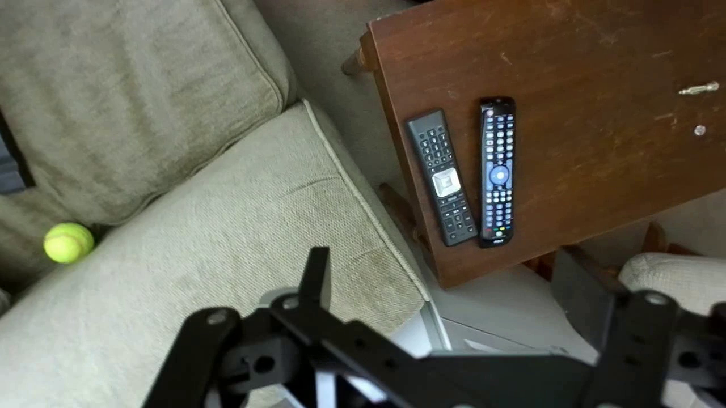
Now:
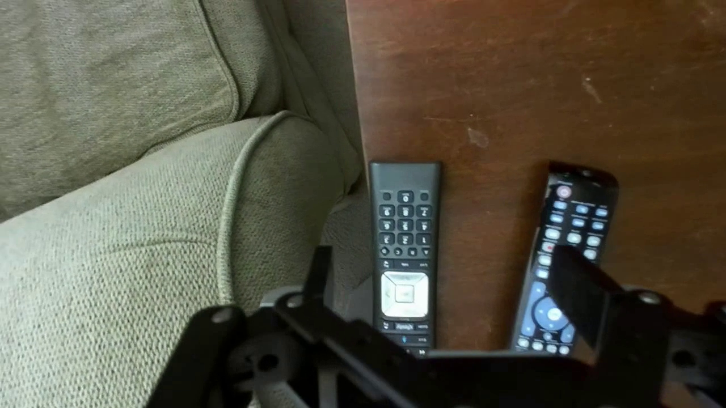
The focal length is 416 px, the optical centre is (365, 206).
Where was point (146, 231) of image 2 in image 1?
[302, 179]
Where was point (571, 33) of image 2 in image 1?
[490, 31]
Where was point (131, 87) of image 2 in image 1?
[204, 103]
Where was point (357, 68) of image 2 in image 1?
[383, 69]
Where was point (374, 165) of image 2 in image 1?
[409, 122]
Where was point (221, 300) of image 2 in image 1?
[360, 200]
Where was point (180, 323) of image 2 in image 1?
[346, 214]
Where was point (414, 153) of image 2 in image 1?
[422, 110]
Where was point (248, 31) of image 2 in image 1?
[274, 49]
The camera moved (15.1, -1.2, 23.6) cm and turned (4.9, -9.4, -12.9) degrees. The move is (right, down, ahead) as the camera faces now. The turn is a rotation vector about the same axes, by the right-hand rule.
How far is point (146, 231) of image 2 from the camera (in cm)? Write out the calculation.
Same point in image 1: (302, 179)
Lens distortion: small
With the camera's turn undone = (302, 179) rotated by (-4.9, 9.4, 12.9) degrees = (374, 209)
Parallax in x = 374 - 146 = 228 px
Pixels from centre = 374 - 365 = 9 px
Depth = (focal length * move right - pixels from centre * move ahead) / parallax = (416 * 15.1 - 9 * 23.6) / 228 = (6281.6 - 212.4) / 228 = 6069.2 / 228 = 26.6 cm
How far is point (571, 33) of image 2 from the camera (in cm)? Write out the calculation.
Same point in image 1: (490, 31)
Lens distortion: small
With the camera's turn undone = (490, 31) rotated by (-4.9, 9.4, 12.9) degrees = (598, 101)
Parallax in y = 101 - 33 = 68 px
Pixels from centre = 101 - 206 = -105 px
Depth = (focal length * move down - pixels from centre * move ahead) / parallax = (416 * (-1.2) - (-105) * 23.6) / 68 = (-499.2 - (-2478)) / 68 = 1978.8 / 68 = 29.1 cm
